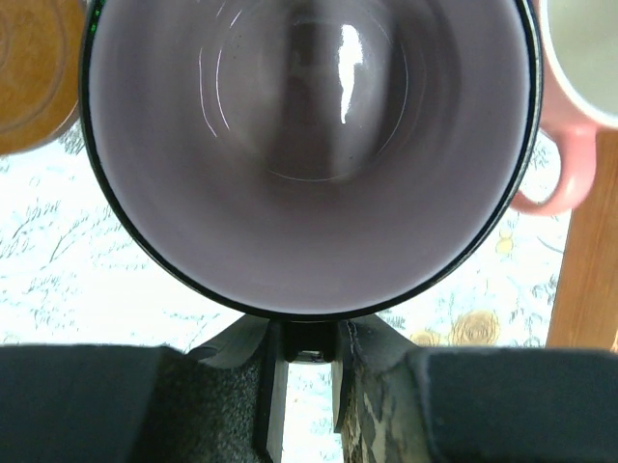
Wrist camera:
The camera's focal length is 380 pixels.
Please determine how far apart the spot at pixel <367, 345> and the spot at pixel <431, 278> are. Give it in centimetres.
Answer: about 2.1 centimetres
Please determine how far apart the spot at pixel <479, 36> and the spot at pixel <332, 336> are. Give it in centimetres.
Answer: about 8.2 centimetres
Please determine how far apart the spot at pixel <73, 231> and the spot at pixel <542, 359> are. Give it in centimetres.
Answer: about 22.8 centimetres
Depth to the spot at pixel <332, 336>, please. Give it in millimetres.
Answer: about 104 millimetres
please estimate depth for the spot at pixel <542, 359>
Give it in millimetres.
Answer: about 32 millimetres
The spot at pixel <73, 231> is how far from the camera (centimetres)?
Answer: about 20.4 centimetres
